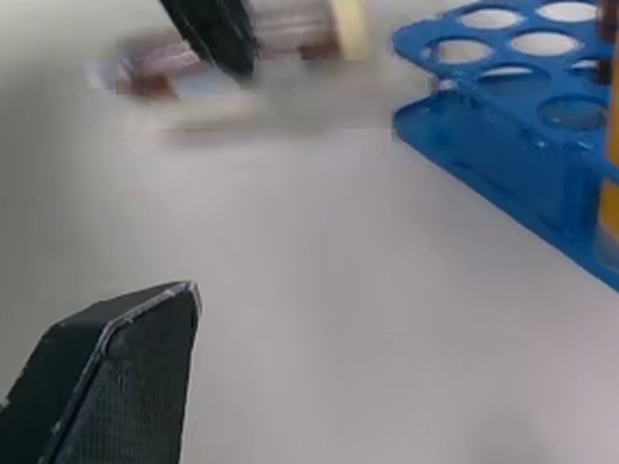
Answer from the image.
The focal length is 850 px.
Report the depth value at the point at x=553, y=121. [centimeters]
Estimated at 30.3 cm.
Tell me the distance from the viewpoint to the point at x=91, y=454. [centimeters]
Roughly 7.1 cm.
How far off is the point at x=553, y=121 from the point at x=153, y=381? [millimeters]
I get 245 mm.
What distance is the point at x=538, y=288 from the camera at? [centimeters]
Around 29.5 cm.
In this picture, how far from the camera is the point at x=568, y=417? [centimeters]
Close to 24.4 cm.
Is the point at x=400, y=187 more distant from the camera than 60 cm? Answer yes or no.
No.
